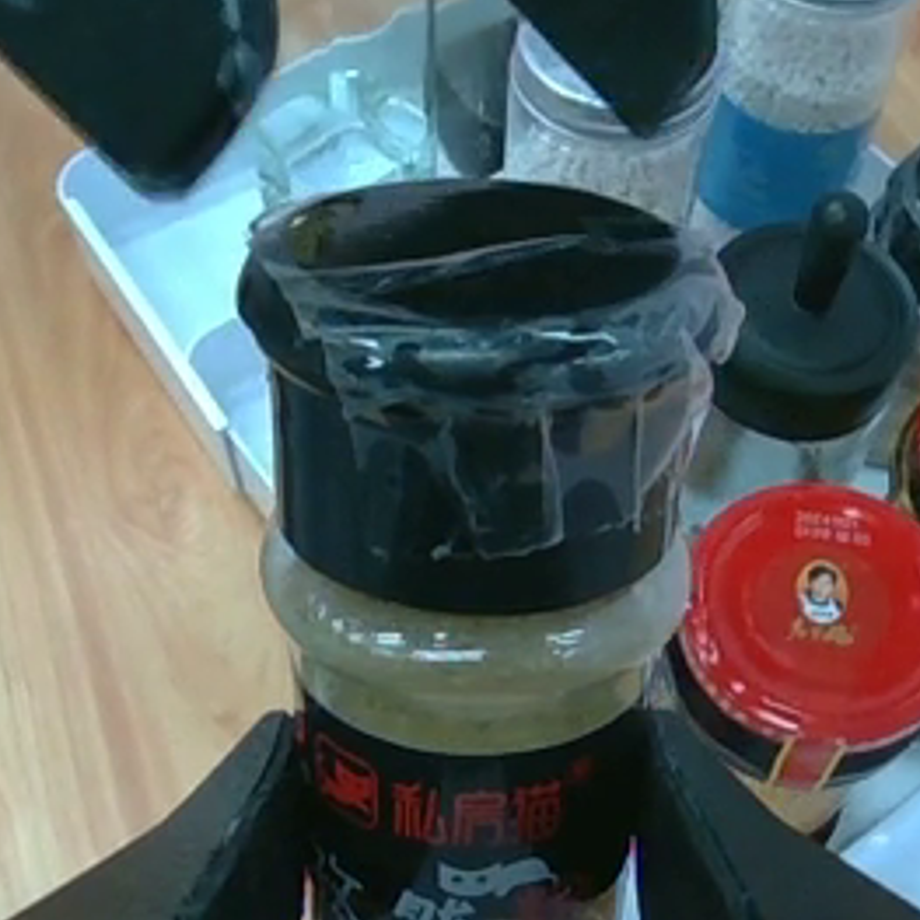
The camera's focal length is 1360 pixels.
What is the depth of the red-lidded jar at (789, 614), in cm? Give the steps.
Actual size ≈ 6.4 cm
Edges: (705, 535), (917, 733)
Apparent size = √((917 - 705)² + (733 - 535)²) = 290 px
Distance = focal length · actual size / apparent size = 1360 · 6.4 / 290 = 30.0 cm
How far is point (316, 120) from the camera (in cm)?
51.5
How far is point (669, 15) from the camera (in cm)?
14.3
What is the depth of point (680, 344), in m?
0.101
